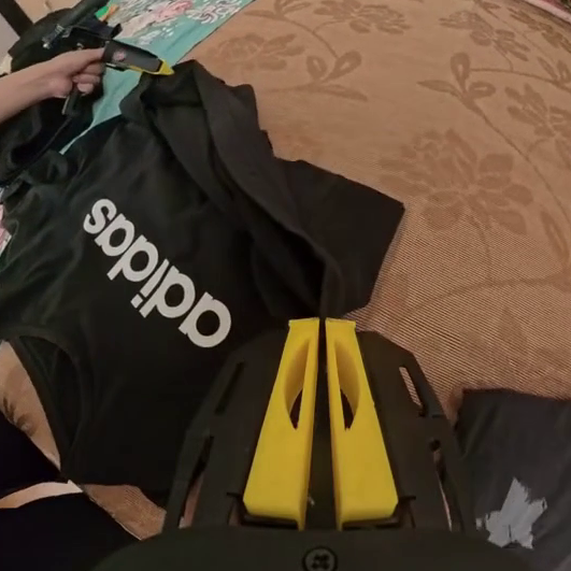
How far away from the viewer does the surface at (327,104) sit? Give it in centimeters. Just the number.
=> 39.9
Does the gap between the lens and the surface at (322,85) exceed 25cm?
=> yep
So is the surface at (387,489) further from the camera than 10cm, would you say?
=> nope
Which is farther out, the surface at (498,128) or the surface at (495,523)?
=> surface at (498,128)
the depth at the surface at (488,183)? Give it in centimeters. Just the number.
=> 32.9
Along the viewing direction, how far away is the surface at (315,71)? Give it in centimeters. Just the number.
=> 42.4
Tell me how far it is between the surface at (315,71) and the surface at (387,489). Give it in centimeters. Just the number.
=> 53.9
